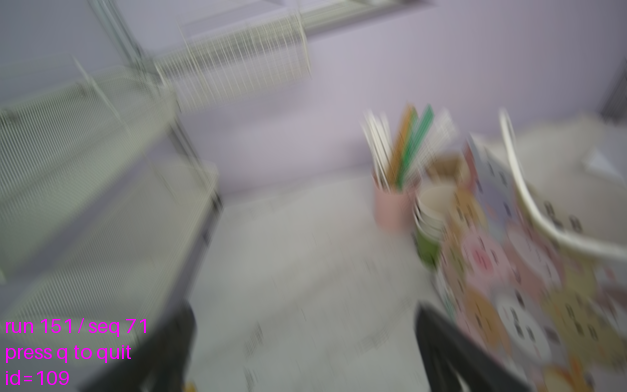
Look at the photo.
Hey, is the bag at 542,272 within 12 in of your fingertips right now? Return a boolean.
True
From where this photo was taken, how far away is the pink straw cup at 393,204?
About 17.5 in.
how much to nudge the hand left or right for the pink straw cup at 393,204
Estimate: 7.0 in right.
